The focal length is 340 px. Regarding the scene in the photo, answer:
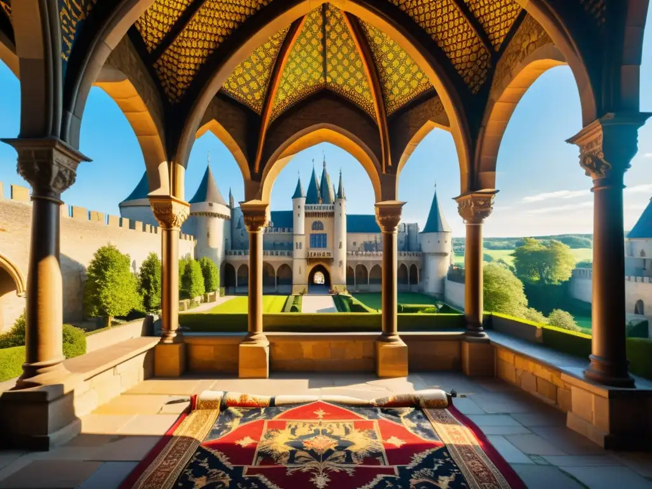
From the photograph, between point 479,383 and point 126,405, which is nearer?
point 126,405

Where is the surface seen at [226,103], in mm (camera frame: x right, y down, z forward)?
(-2237, -3187, 7746)

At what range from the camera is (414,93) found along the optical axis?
746 cm

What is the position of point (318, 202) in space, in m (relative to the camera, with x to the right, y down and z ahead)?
(-1.01, -5.77, 47.44)

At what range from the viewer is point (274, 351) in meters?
7.35

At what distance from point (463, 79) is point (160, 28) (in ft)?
17.8

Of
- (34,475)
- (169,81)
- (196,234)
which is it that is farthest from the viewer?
(196,234)

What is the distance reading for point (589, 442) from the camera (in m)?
4.07

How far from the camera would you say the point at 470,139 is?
6.70 metres

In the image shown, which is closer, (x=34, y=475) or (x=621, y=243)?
(x=34, y=475)

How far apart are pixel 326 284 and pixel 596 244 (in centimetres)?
4508

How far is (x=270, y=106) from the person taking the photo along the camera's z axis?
765 centimetres

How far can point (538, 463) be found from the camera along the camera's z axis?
3.64 metres

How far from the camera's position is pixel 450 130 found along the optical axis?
7.37 meters

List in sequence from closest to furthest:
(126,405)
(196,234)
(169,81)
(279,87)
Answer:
(126,405) < (169,81) < (279,87) < (196,234)

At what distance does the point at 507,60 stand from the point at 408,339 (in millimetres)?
5482

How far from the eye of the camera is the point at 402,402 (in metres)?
5.02

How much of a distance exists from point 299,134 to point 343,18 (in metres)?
2.49

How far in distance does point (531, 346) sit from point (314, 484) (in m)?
5.23

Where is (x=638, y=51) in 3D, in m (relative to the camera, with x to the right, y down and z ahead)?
(3.67, -2.26, 4.03)

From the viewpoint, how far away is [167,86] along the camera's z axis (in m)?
6.35

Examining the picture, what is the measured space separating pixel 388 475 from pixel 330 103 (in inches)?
287

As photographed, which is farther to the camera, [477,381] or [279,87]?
[279,87]
